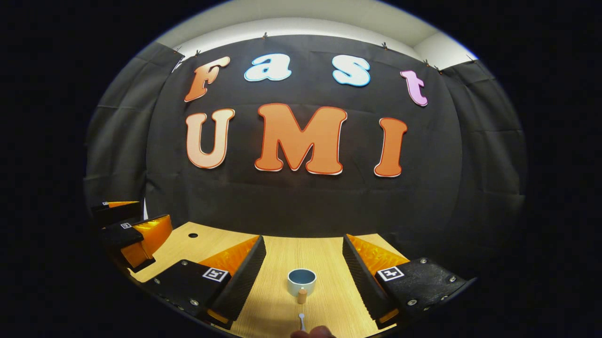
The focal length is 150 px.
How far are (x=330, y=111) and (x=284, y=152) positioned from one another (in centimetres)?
26.6

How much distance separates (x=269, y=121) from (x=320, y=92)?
25.8 cm

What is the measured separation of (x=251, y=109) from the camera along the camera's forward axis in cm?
55.2

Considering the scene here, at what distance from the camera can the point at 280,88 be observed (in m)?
0.538

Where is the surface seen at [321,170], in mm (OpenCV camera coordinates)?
(79, -13, 599)

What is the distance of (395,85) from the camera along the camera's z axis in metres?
0.533

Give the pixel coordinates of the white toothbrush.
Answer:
[301,318]

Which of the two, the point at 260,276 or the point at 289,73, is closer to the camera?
the point at 260,276

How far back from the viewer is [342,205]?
0.636 meters

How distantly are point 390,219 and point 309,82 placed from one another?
845mm

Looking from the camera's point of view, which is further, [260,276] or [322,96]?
[322,96]

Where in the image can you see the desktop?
(282, 253)

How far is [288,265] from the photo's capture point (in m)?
0.448

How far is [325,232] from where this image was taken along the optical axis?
66.6 centimetres

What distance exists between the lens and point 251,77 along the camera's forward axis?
52.9 cm

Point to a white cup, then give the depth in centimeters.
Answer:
[301, 280], 31.7 centimeters

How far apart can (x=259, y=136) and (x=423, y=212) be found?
988 millimetres

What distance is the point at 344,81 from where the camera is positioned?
21.13 inches

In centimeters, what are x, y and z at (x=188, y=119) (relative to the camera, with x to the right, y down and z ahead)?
(-56.6, -30.6, 54.5)

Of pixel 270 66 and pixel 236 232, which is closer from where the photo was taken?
pixel 270 66
